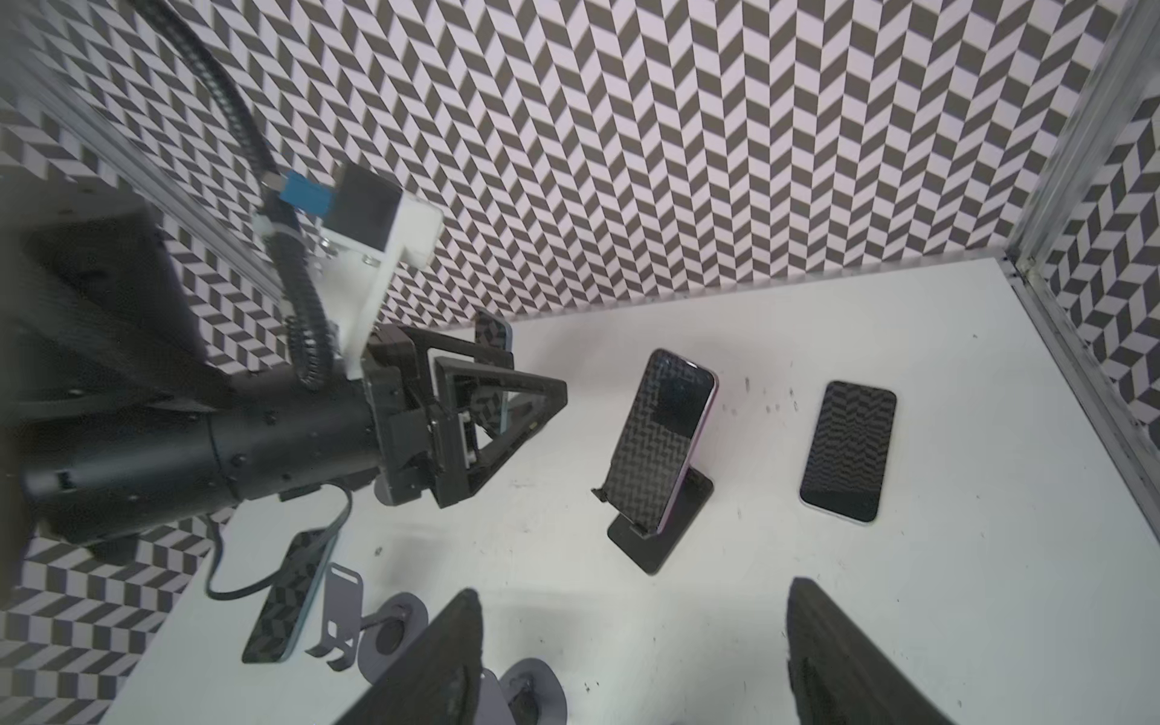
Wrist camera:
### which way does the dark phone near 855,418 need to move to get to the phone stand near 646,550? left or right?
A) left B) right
A

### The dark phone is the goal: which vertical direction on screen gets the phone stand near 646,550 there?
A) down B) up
B

